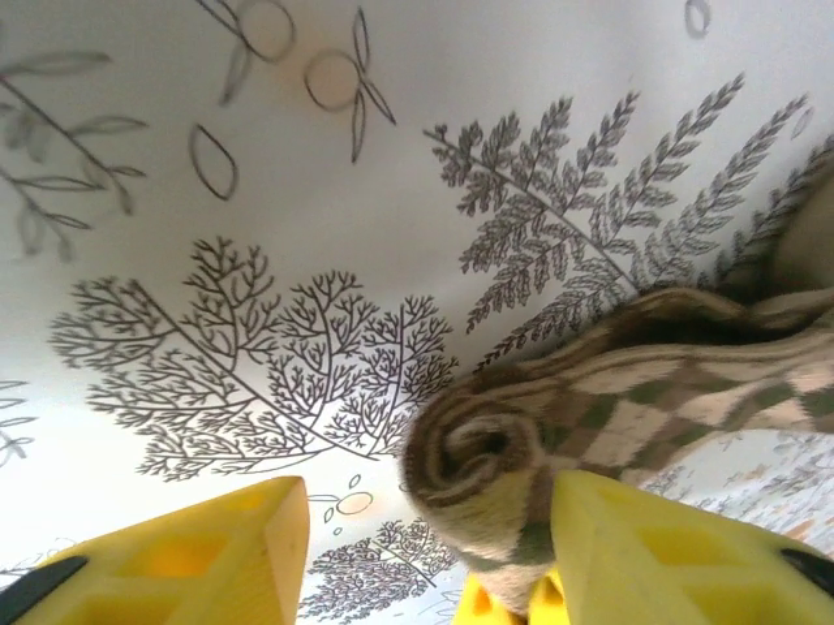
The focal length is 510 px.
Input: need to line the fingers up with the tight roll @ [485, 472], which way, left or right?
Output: Right.
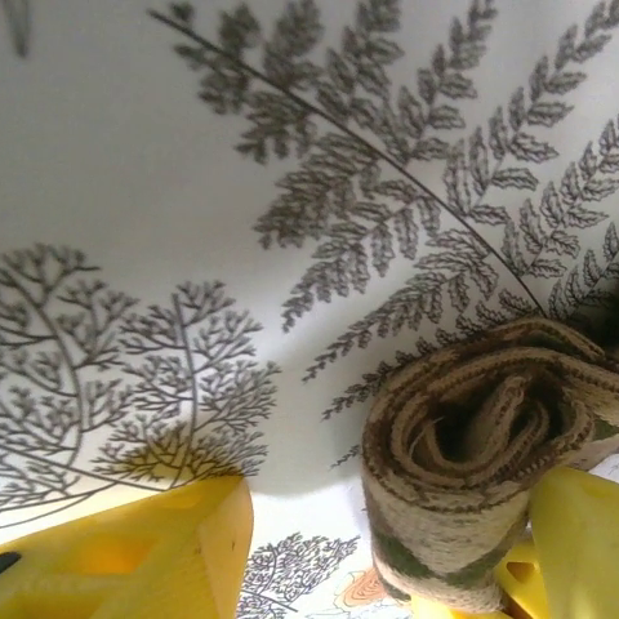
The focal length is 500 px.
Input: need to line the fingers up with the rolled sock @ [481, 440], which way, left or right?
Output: Right.
